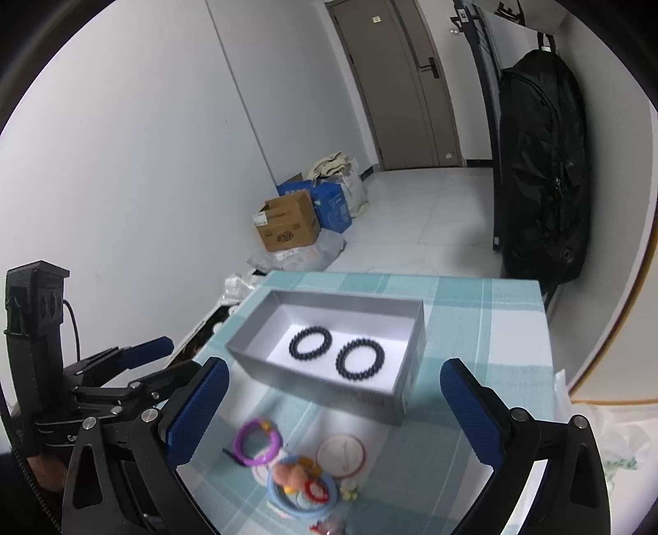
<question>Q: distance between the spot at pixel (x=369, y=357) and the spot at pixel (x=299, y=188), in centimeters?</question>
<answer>The distance is about 120.6 cm.</answer>
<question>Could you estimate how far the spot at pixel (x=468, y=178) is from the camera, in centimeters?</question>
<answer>172.1 cm from the camera.</answer>
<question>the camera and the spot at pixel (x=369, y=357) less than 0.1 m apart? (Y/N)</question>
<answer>N</answer>
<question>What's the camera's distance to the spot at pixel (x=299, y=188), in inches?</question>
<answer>Somewhere near 50.3 in.</answer>
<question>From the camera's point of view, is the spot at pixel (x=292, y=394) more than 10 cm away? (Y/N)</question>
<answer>Y</answer>
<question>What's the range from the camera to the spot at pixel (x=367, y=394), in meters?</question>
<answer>0.165 m, roughly.</answer>
